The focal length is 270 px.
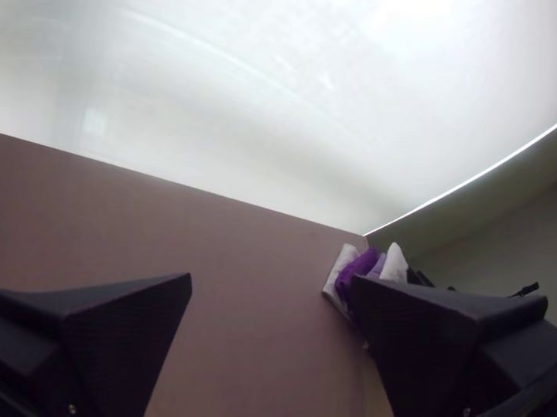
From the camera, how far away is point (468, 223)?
144.9 cm

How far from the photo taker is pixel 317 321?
606mm

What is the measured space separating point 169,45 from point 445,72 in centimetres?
61.2

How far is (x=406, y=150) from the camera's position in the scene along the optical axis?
0.748 metres

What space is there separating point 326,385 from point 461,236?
5.478ft

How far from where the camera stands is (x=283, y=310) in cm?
55.6

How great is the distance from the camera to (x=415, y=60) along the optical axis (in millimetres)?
474

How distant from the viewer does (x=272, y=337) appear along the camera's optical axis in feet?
1.652

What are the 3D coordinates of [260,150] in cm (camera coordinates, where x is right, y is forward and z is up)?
(-4.6, 67.5, 14.8)

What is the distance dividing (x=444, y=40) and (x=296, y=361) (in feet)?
2.553

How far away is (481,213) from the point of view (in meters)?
1.342

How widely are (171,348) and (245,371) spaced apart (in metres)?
0.151

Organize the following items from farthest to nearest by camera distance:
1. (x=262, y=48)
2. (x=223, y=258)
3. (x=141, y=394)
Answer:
(x=223, y=258), (x=262, y=48), (x=141, y=394)

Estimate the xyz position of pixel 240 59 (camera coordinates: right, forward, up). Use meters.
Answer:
(-0.069, 0.445, 0.284)

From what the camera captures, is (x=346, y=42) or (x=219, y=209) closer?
(x=346, y=42)

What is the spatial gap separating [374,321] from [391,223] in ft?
3.968

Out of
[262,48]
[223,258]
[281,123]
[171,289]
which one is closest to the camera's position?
[171,289]

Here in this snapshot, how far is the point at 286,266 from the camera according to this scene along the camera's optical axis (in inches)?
24.52

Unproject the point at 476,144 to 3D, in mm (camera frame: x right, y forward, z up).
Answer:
(713, 743, 231)

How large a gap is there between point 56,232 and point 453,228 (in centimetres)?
190.8

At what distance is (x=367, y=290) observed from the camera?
9.4 cm

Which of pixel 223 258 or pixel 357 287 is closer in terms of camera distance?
pixel 357 287

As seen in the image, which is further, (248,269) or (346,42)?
(248,269)
